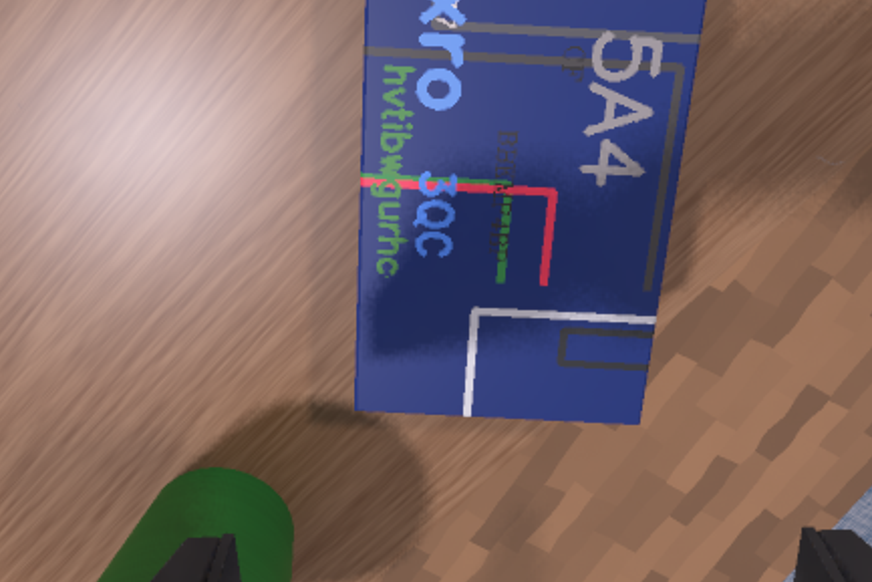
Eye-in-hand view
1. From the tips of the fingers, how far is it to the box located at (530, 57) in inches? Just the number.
3.9
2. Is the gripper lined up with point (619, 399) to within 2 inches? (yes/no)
yes
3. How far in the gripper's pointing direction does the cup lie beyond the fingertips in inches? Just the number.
3.1
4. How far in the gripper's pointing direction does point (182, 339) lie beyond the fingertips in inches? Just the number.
4.7
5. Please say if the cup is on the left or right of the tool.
left
